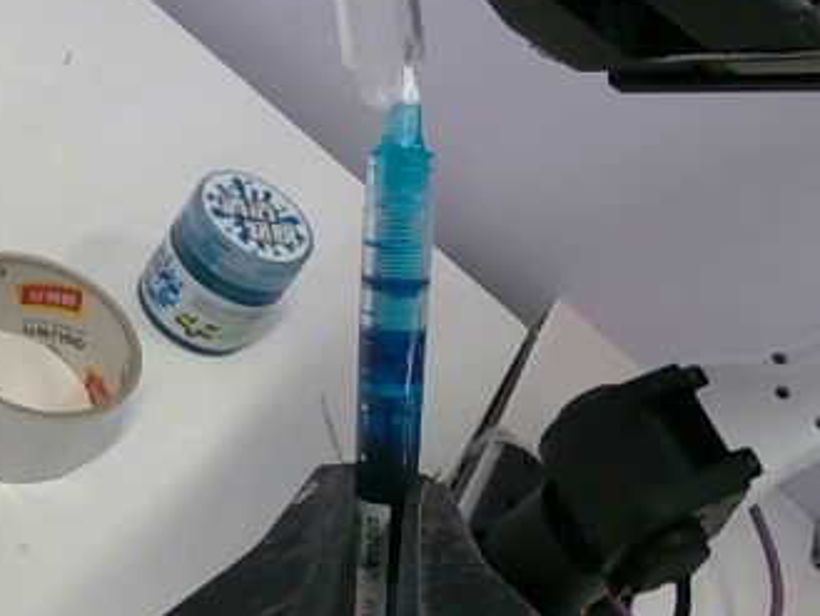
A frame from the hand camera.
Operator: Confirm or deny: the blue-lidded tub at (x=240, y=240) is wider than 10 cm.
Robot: no
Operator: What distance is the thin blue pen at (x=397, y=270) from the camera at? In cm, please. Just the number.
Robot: 12.6
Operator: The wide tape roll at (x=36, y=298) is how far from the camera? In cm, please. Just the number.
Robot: 42.1
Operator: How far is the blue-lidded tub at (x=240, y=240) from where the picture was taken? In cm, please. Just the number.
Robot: 45.7
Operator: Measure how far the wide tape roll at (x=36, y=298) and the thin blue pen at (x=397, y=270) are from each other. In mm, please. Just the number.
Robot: 338
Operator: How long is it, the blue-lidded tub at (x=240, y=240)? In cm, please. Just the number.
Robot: 9.1
